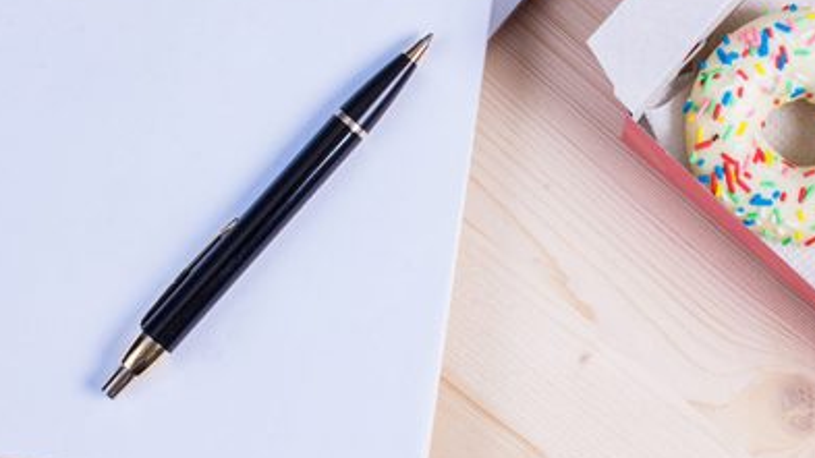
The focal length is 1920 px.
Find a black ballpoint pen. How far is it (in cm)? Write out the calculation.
Position in the image: (262, 220)
Edge pixels: (104, 390), (432, 38)
Span in the image = sqrt((432 - 104)**2 + (390 - 38)**2) = 481 px
Real span ~ 13.8 cm
Distance from the camera = focal length * real span / span in the image = 1920 * 13.8 / 481 = 55.1 cm
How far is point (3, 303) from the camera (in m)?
0.557
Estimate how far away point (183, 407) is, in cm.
55.6
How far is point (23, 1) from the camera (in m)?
0.567
